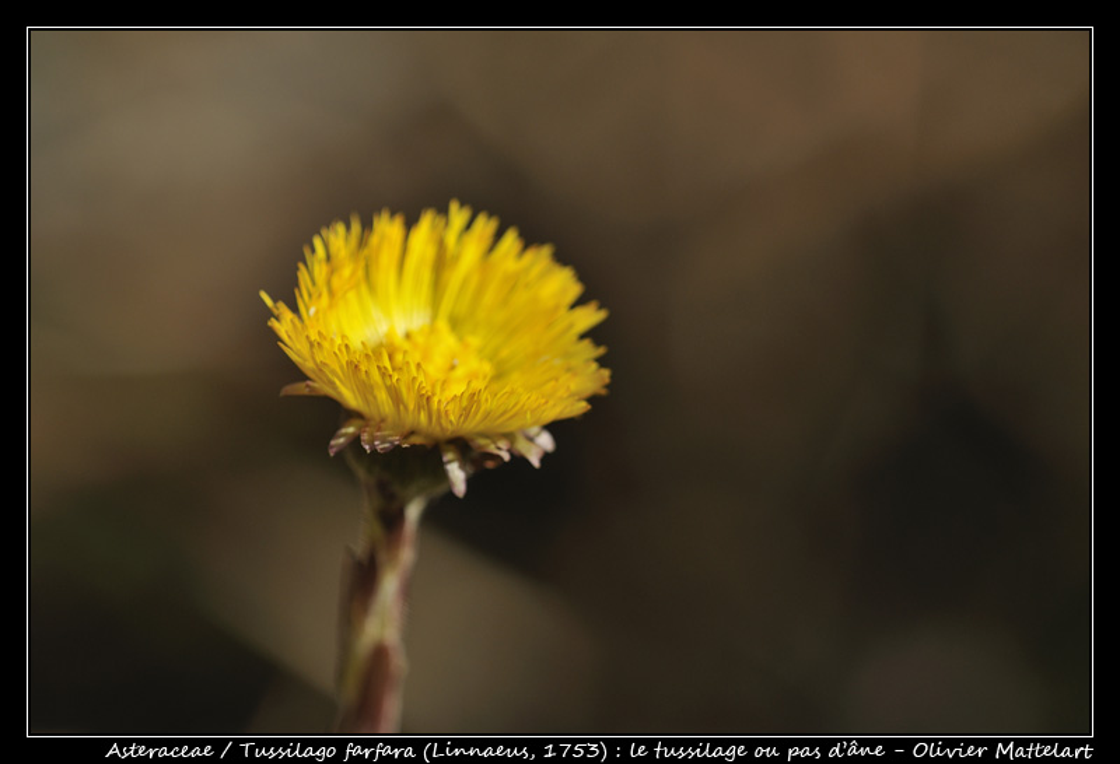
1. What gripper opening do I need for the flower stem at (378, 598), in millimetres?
4
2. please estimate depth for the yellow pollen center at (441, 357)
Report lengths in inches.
2.6
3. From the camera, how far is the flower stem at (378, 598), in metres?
0.065
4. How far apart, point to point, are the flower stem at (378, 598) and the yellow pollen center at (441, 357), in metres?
0.017
